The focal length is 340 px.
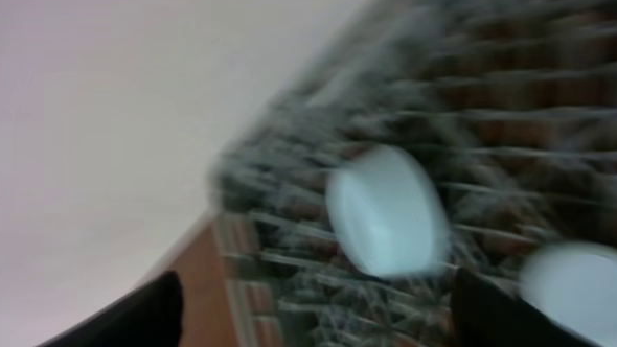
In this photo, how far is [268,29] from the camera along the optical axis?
0.401 metres

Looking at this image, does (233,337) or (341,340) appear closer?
(341,340)

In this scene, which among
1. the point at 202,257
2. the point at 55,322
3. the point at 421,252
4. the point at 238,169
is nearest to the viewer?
the point at 421,252

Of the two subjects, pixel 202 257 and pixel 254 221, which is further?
pixel 202 257

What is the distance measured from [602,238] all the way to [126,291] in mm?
746

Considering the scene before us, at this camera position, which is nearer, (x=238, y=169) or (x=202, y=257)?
(x=238, y=169)

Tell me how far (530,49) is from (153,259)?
2.138 ft

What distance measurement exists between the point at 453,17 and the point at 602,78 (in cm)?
15.0

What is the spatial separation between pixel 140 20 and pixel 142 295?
35.3 cm

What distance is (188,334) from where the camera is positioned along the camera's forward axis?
55.0cm

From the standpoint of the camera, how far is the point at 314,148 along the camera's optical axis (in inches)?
17.63

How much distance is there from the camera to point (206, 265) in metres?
0.569

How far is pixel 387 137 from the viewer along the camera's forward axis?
39.1 centimetres

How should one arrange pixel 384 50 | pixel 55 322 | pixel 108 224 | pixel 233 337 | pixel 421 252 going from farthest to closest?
pixel 55 322, pixel 108 224, pixel 233 337, pixel 384 50, pixel 421 252

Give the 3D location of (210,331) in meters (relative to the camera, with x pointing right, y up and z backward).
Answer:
(-0.150, -0.243, -0.517)

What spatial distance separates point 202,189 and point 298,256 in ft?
0.703

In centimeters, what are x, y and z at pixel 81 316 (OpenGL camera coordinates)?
(-45.9, -28.8, -67.7)

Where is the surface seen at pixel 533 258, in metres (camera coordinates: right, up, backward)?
(0.181, -0.069, -0.271)

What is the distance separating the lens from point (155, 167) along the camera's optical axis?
1.581 feet

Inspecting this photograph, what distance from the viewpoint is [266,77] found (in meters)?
0.446

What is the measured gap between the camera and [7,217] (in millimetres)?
451

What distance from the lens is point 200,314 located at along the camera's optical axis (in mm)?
545

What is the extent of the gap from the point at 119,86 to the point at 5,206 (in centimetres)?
23.6
